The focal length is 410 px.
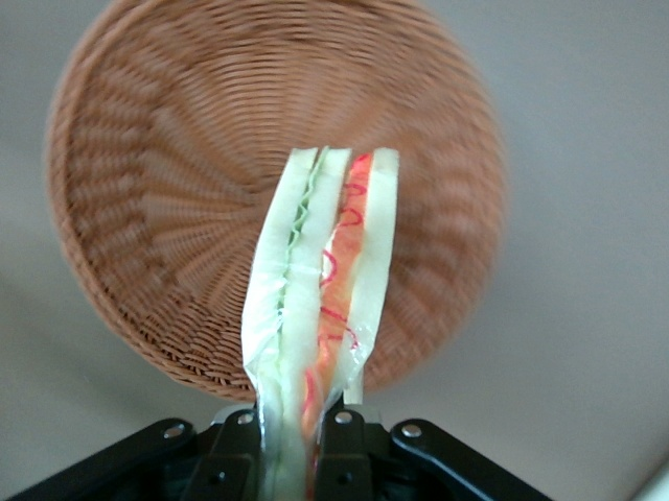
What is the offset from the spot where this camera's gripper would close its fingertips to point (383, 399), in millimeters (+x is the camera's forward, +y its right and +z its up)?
(187, 52, -72)

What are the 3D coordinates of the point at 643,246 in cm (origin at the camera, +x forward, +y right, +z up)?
(29.2, 22.2, 0.7)

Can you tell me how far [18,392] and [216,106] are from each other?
1.128 ft

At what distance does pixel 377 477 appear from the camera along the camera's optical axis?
0.347ft

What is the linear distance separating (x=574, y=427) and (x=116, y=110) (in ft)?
1.410

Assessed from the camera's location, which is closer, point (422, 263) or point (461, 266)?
point (461, 266)

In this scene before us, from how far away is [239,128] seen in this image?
288 mm

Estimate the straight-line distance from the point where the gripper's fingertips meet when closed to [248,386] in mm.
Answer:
151

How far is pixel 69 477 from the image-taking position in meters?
0.092

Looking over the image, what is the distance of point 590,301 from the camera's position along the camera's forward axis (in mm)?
307

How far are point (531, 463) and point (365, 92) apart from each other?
340 mm

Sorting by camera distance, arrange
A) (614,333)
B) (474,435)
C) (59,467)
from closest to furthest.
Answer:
1. (614,333)
2. (474,435)
3. (59,467)

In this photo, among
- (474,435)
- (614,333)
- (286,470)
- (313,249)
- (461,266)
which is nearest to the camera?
(286,470)

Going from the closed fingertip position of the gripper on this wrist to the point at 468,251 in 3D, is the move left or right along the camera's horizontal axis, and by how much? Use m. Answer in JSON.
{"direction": "right", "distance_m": 0.095}

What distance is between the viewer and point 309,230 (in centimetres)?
14.9

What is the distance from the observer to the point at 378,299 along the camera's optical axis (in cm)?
14.1

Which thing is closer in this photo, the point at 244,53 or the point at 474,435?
the point at 244,53

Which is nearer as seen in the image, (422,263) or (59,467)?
(422,263)

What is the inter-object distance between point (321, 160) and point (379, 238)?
0.148 feet

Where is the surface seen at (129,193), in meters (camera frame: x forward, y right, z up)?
(0.300, -0.155, 0.046)

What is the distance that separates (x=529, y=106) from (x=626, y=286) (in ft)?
0.504

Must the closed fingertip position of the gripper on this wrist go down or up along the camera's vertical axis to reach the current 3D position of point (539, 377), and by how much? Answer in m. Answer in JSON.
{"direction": "down", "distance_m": 0.047}

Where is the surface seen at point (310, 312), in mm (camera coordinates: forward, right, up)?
(134, -9, -19)

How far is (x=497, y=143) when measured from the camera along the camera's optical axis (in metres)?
0.234

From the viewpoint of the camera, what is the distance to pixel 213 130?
290 mm

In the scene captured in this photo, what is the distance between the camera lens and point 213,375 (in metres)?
0.298

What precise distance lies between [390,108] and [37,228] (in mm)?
305
